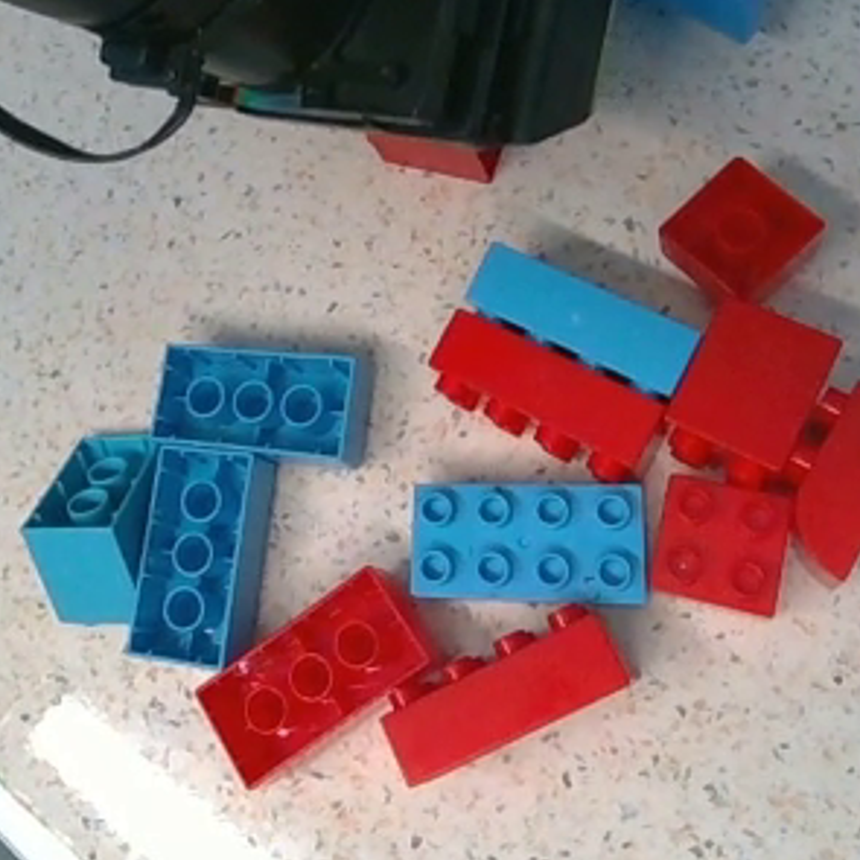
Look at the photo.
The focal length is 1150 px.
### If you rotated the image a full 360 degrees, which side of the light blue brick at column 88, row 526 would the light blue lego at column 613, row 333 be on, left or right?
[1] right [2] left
[1]

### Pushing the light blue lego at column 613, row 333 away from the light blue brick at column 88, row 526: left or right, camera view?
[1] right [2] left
[1]

